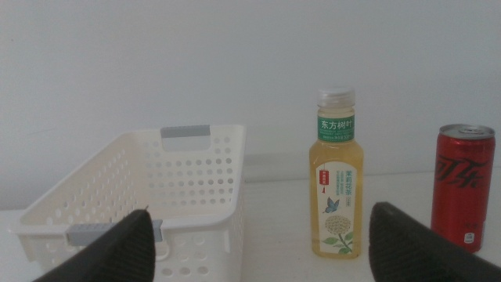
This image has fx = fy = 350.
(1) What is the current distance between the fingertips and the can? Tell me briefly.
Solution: 0.336m away.
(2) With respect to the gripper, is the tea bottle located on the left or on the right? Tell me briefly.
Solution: Easy: right.
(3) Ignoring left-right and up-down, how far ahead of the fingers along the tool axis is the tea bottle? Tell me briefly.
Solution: Looks like 0.242m.
